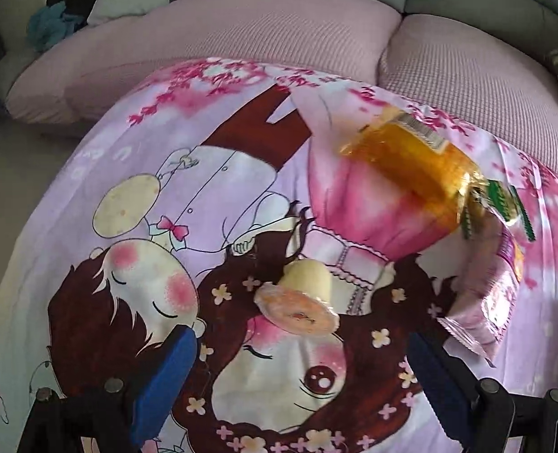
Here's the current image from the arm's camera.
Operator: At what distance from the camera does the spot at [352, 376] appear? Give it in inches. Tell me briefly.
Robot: Relative to the camera, the spot at [352, 376] sits at a depth of 6in.
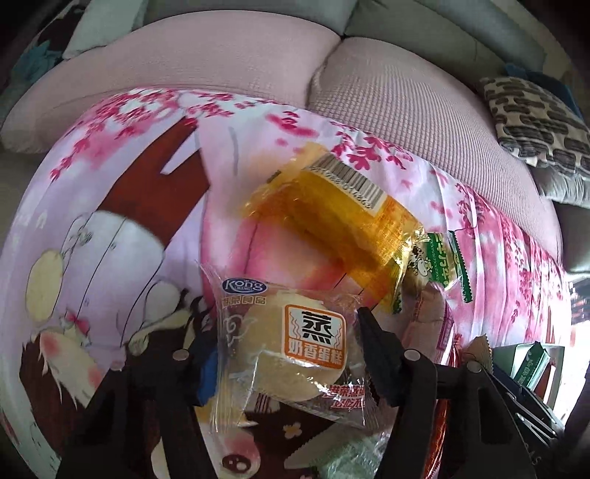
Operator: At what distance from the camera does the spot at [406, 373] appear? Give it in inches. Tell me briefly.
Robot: Relative to the camera, the spot at [406, 373] sits at a depth of 3in.
